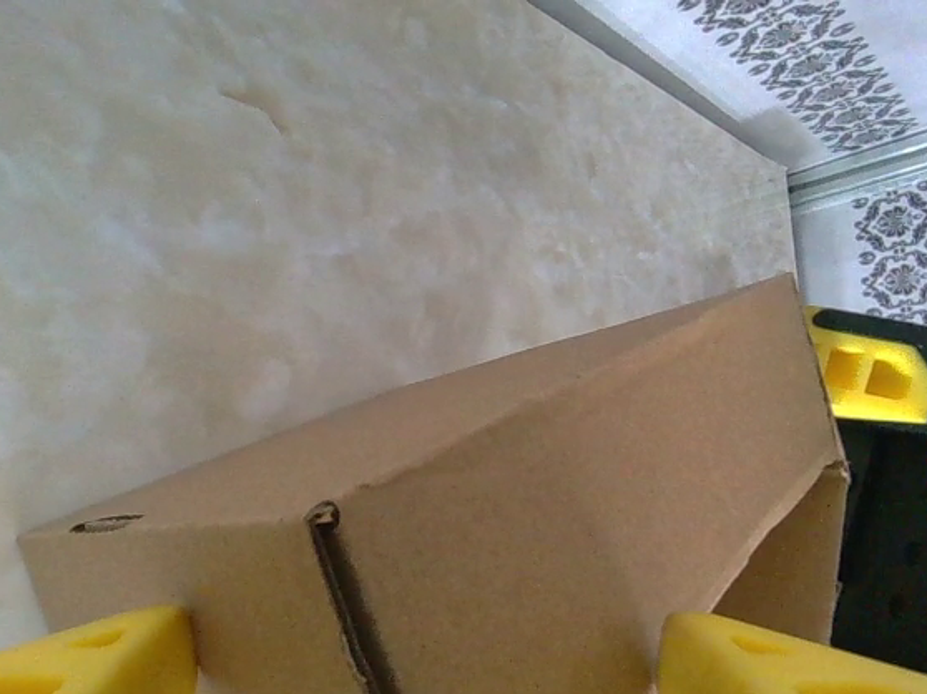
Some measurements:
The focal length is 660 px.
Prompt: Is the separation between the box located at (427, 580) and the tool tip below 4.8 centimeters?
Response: yes

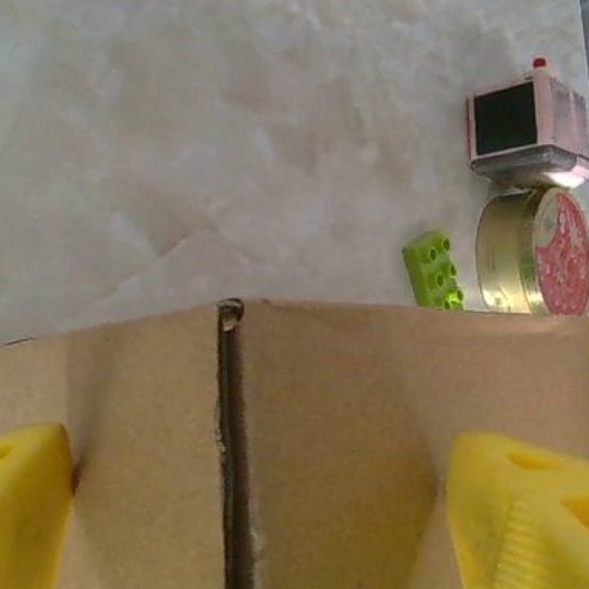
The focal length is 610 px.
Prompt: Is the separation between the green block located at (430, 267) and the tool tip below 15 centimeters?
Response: no

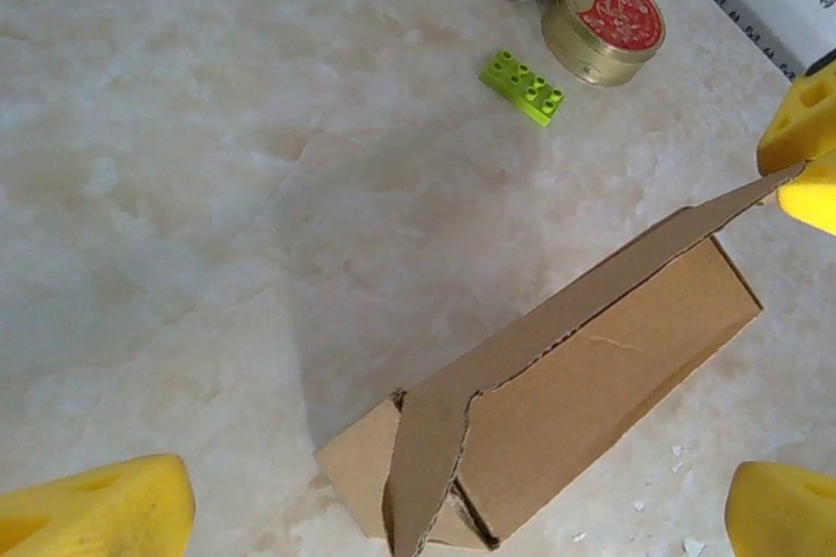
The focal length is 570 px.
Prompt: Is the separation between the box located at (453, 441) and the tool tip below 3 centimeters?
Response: no

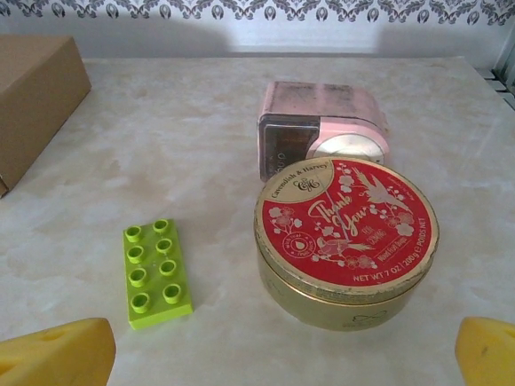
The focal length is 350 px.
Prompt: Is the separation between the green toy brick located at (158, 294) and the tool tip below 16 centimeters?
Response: yes

